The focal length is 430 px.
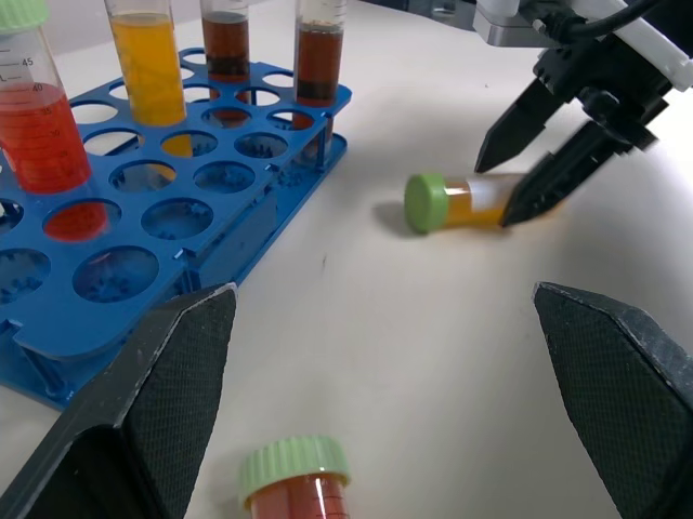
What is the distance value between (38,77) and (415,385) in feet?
0.60

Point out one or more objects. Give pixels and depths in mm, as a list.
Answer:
- red-liquid tube (41,120): 161 mm
- blue rack (130,269): 163 mm

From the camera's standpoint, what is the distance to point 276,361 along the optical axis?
7.08 inches

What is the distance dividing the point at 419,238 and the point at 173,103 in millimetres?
152

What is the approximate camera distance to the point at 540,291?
0.10 metres

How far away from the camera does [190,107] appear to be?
0.25 meters

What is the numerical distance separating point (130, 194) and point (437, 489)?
168 mm

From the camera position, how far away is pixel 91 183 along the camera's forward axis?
7.32 inches

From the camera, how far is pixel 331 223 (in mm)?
252

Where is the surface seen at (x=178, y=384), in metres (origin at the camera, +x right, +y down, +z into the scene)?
(-0.027, 0.020, 0.069)

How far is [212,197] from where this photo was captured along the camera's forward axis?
0.19m

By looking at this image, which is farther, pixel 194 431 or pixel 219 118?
pixel 219 118

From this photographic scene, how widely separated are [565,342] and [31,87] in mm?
189

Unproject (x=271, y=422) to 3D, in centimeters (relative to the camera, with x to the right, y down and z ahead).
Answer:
(-2.7, 6.0, 16.0)

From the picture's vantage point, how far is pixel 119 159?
0.20 meters

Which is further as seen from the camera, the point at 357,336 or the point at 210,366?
the point at 357,336

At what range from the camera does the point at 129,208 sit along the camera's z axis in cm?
17.7

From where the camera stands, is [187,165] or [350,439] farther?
[187,165]
